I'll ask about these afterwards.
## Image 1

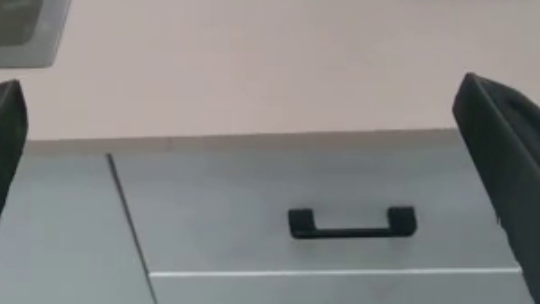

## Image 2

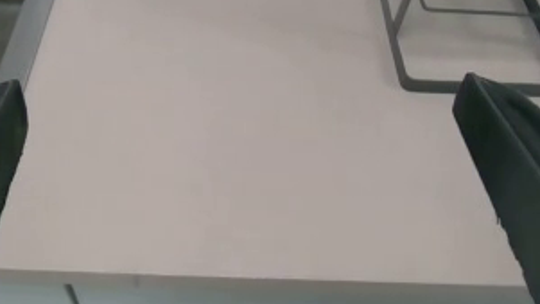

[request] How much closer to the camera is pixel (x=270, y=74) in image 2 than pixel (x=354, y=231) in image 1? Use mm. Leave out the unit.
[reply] 93
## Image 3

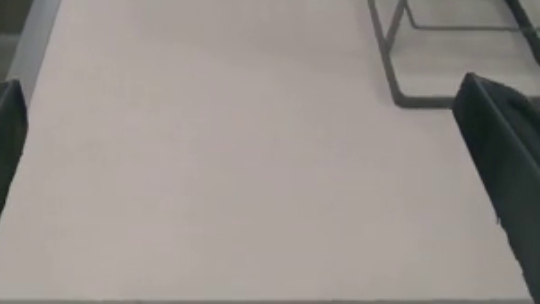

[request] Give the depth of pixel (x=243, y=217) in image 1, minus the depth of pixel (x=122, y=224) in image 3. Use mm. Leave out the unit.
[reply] 148
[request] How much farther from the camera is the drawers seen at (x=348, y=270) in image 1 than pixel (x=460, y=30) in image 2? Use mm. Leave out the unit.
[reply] 133
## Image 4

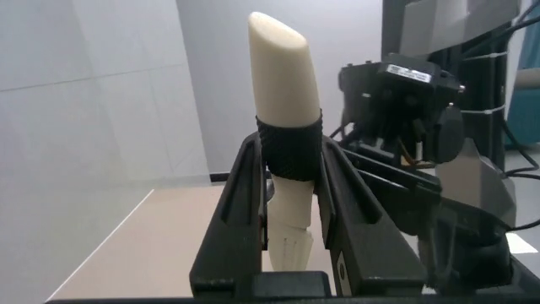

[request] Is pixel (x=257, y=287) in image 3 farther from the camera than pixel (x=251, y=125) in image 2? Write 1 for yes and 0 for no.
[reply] 0
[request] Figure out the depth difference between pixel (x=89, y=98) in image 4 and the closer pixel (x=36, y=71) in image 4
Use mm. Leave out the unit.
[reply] 111
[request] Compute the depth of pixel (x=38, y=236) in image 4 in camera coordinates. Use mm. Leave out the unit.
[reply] 533
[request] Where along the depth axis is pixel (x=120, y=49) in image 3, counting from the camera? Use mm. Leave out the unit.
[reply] 430
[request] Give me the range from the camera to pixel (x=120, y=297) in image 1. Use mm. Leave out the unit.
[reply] 613
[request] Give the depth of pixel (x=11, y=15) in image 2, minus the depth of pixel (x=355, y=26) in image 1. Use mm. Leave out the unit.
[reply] 237
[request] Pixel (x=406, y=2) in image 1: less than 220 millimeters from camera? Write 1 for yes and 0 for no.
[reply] 0
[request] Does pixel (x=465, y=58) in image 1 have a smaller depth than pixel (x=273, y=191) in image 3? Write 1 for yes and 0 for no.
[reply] 0
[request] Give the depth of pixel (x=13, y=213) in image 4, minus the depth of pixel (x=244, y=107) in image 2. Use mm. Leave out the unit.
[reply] 106
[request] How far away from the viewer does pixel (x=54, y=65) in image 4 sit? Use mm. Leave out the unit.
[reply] 577
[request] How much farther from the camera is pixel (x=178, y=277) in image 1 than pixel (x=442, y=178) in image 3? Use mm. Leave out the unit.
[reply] 203
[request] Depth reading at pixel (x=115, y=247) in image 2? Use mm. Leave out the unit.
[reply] 312
